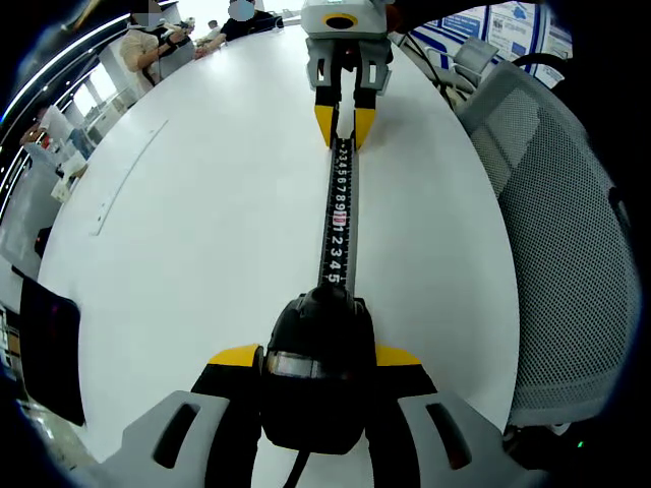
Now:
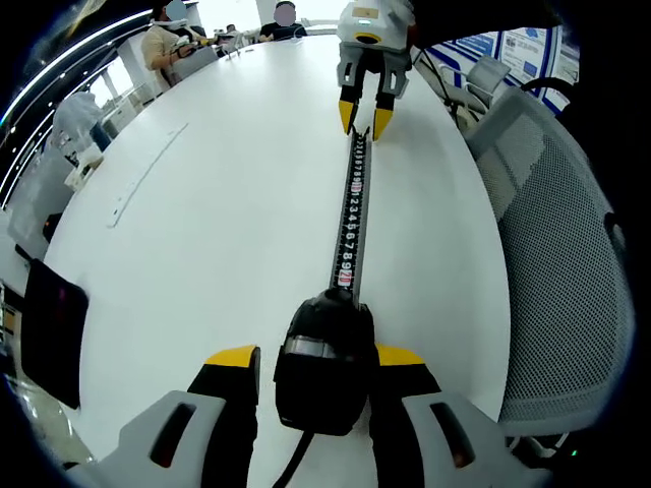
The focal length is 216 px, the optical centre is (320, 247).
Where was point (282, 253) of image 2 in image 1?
[269, 252]
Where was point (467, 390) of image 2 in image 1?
[470, 384]
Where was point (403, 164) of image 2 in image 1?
[393, 148]
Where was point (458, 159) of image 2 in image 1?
[451, 141]
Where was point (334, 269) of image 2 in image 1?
[325, 266]
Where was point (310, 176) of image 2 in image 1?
[295, 166]
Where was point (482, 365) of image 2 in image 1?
[486, 357]
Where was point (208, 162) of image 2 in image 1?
[188, 159]
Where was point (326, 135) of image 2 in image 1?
[310, 122]
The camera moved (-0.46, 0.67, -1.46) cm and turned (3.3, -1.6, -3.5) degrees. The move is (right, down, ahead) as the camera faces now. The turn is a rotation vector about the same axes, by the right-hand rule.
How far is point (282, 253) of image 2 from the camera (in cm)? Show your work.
Match in image 1: (269, 252)
Lens distortion: small
Corrected for the turn = (269, 252) rotated by (-3.3, 1.6, 3.5) degrees = (275, 261)
Disparity in y = 261 − 253 = 8 px, too small to triangulate
Estimated depth ≈ 21.0 cm
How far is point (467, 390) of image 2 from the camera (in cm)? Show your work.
Match in image 1: (470, 384)
Lens distortion: too large to triangulate
Estimated depth ≈ 13.7 cm
